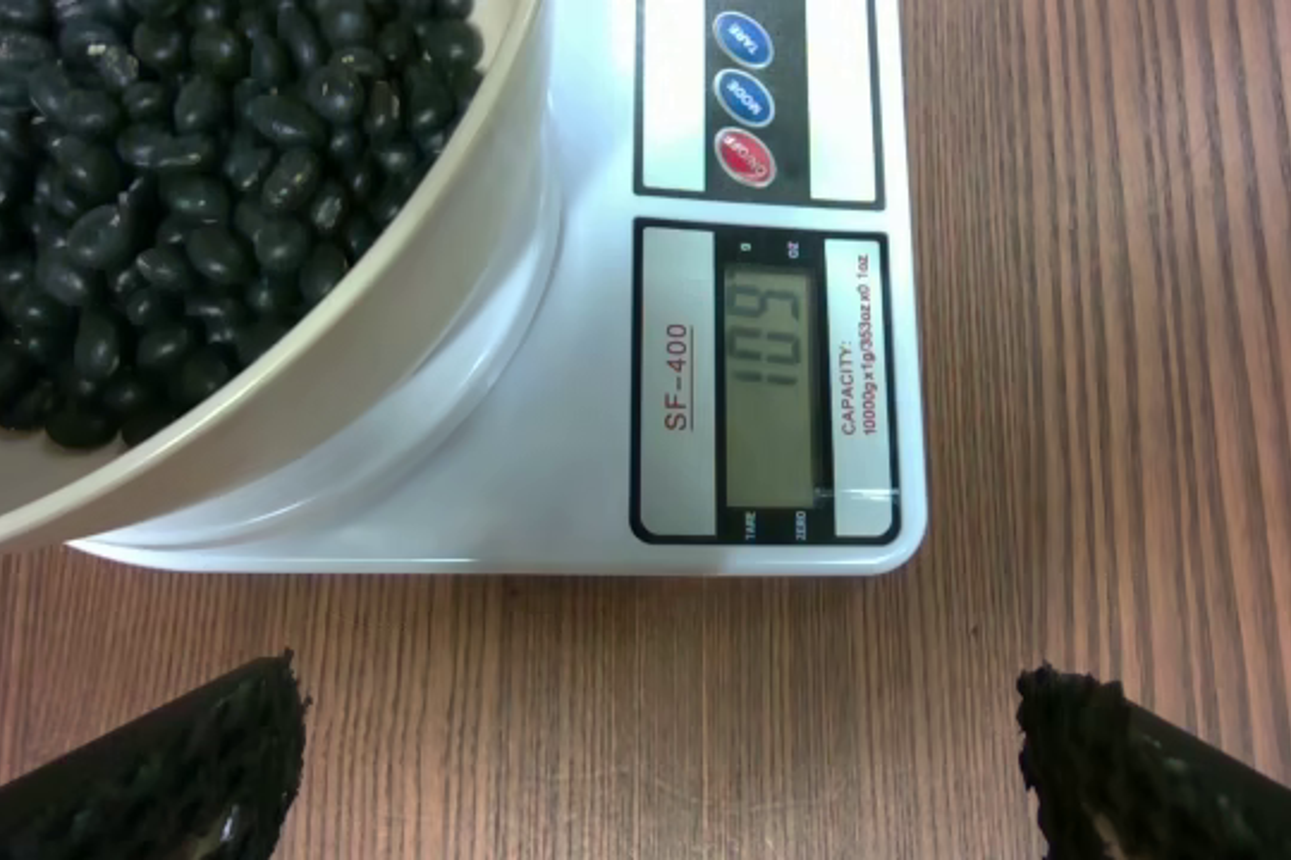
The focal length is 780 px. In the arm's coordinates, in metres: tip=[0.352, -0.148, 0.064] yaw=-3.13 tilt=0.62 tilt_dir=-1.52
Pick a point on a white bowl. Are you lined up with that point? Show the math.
White bowl: at (321, 385)
Spot straight below the gripper: (686, 641)
Offset right in the picture ≈ -0.037 m
Offset up in the picture ≈ 0.036 m
Picture right, in the arm's axes = (cos(yaw), sin(yaw)) = (cos(-3.13), sin(-3.13)) = (-1.000, -0.012)
Picture up, in the arm's axes = (-sin(yaw), cos(yaw)) = (0.012, -1.000)
Move = offset right · picture right + offset up · picture up = -0.037 · (-1.000, -0.012) + 0.036 · (0.012, -1.000) = (0.037, -0.036) m
Target = tip + move = (0.352, -0.148) + (0.037, -0.036) = (0.389, -0.184) m
Length of the move = √(0.037² + (-0.036)²) = 0.052 m
Lined up (within 0.02 m)? 0.052 ≥ 0.02, so no
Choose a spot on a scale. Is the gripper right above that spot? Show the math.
Scale: at (656, 421)
Spot straight below the gripper: (686, 641)
Offset right in the picture ≈ -0.005 m
Offset up in the picture ≈ 0.045 m
Picture right, in the arm's axes = (cos(yaw), sin(yaw)) = (cos(-3.13), sin(-3.13)) = (-1.000, -0.012)
Picture up, in the arm's axes = (-sin(yaw), cos(yaw)) = (0.012, -1.000)
Move = offset right · picture right + offset up · picture up = -0.005 · (-1.000, -0.012) + 0.045 · (0.012, -1.000) = (0.006, -0.045) m
Target = tip + move = (0.352, -0.148) + (0.006, -0.045) = (0.358, -0.193) m
Length of the move = √(0.006² + (-0.045)²) = 0.045 m
Lined up (within 0.02 m)? 0.045 ≥ 0.02, so no
